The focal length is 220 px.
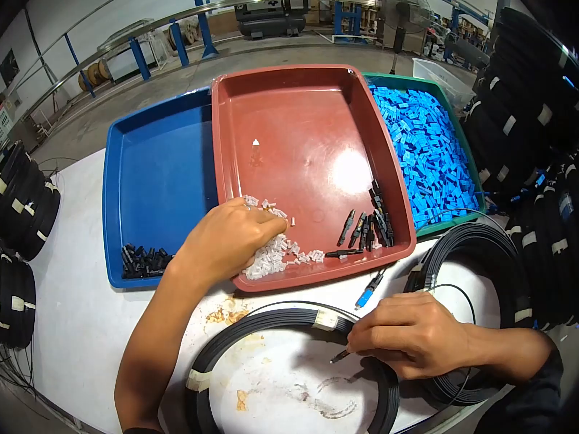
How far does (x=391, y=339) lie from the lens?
145 mm

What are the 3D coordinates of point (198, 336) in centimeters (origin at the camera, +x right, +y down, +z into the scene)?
(-12.8, 17.0, 26.4)

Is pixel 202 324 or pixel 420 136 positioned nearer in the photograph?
pixel 202 324

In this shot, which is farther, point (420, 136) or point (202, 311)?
point (420, 136)

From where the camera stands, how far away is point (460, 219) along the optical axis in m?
0.323

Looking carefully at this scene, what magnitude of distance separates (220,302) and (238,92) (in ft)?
1.162

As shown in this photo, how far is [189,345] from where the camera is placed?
10.08 inches

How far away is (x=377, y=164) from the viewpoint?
0.340m

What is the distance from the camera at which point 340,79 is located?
370 mm

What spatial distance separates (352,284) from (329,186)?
0.155m

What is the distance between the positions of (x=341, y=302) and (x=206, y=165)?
295mm

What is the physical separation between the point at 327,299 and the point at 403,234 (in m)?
0.148

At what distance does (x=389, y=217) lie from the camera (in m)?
0.329

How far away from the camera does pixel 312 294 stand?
30.0 cm

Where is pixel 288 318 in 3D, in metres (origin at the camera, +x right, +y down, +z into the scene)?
(0.000, 0.119, 0.243)

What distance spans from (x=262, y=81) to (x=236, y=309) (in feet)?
1.246

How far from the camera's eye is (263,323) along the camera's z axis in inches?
9.43

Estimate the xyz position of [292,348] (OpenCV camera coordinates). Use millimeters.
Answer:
(6, 174, 259)

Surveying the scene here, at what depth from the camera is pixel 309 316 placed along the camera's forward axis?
244 millimetres

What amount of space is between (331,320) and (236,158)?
0.888 feet
